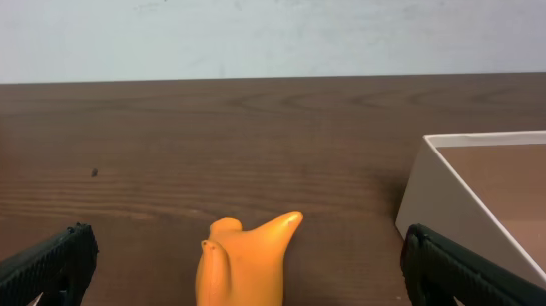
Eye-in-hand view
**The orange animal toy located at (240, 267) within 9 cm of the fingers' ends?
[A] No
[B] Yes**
[A] No

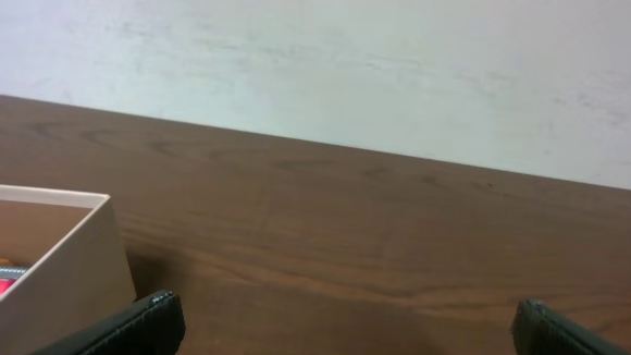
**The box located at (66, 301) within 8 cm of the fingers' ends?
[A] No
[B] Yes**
[A] No

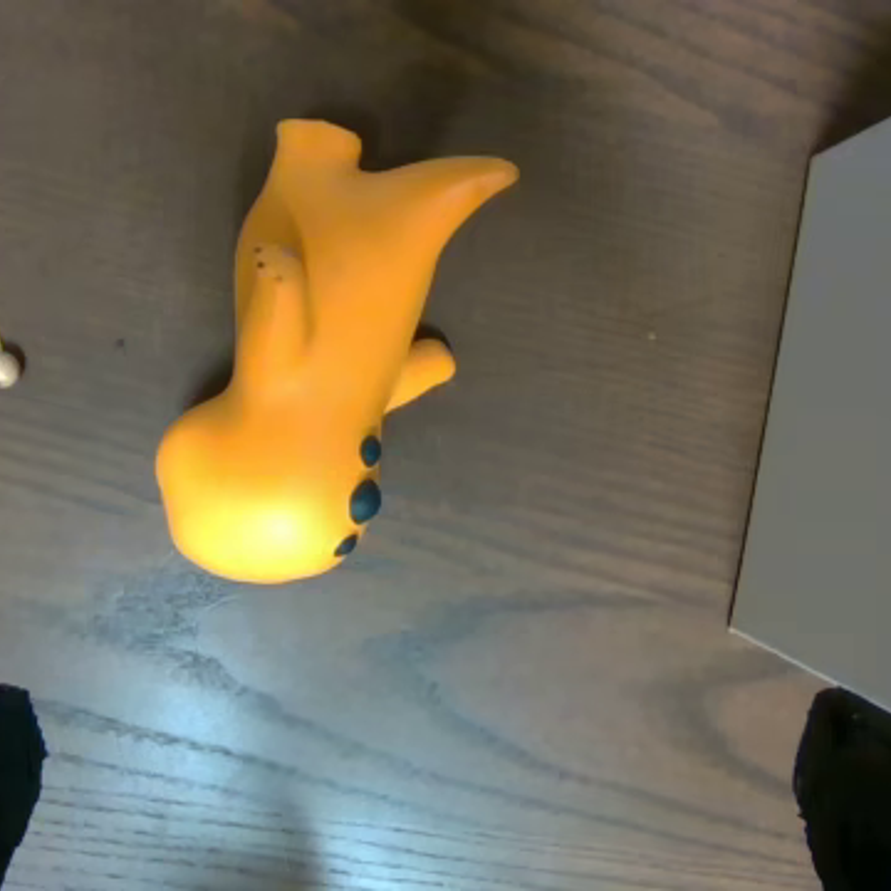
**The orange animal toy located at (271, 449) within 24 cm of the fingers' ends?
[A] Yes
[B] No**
[A] Yes

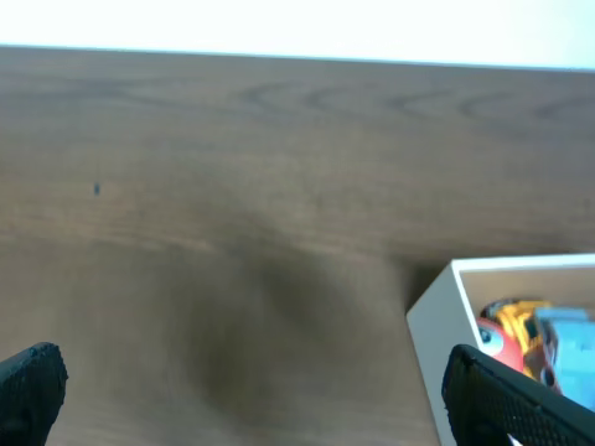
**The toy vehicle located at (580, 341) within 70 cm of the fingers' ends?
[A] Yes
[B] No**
[A] Yes

